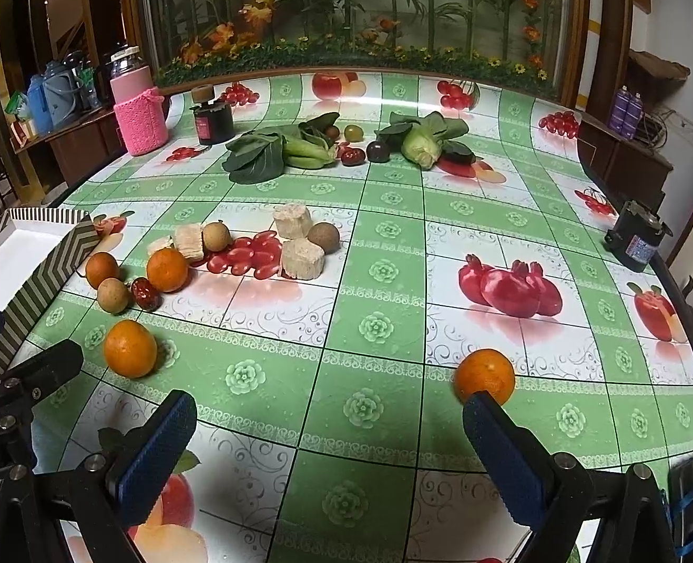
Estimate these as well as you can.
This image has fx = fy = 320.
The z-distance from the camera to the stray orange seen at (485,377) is 143 millimetres.
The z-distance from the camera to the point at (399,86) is 451 millimetres.
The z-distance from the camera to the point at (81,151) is 1062 millimetres.
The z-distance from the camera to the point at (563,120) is 405 millimetres.
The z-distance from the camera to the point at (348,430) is 147 millimetres.
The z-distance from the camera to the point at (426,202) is 294 millimetres.
